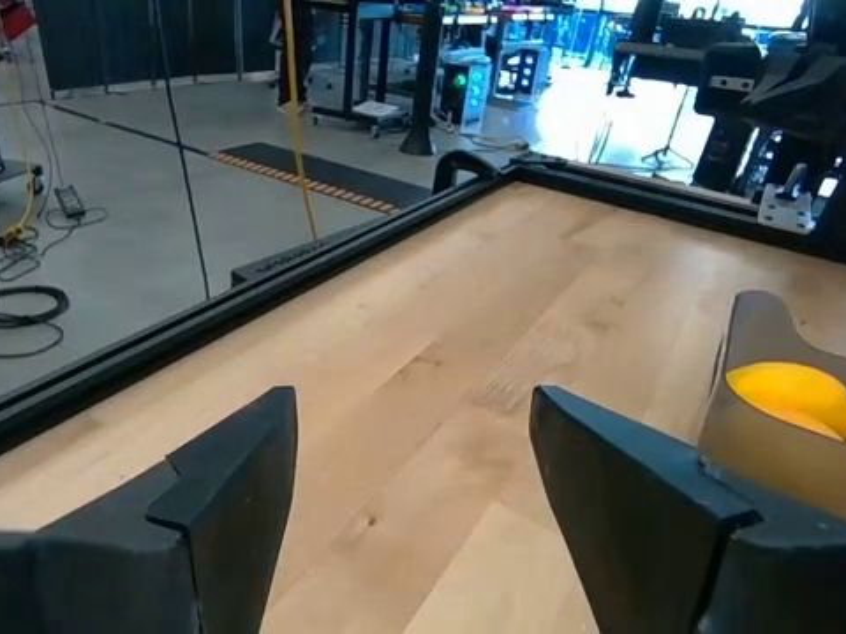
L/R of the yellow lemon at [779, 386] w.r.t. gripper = Right
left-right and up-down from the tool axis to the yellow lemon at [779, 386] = 20.9 cm right; 7.8 cm down
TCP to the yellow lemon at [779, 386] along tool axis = 17.3 cm
